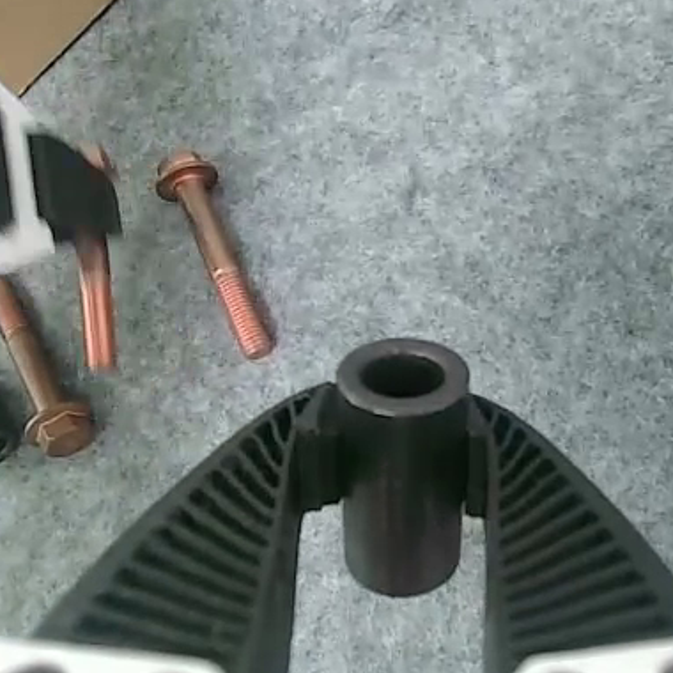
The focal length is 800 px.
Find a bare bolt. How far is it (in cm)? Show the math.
Pixel: (188, 176)
Edge pixels: (172, 154), (272, 340)
Apparent size = √((272 − 172)² + (340 − 154)²) = 211 px
Real size ≈ 7.2 cm
Depth = focal length × real size ÷ apparent size = 800 × 7.2 ÷ 211 = 27.3 cm
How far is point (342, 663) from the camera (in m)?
0.22
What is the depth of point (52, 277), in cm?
28.4
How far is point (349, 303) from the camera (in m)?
0.25
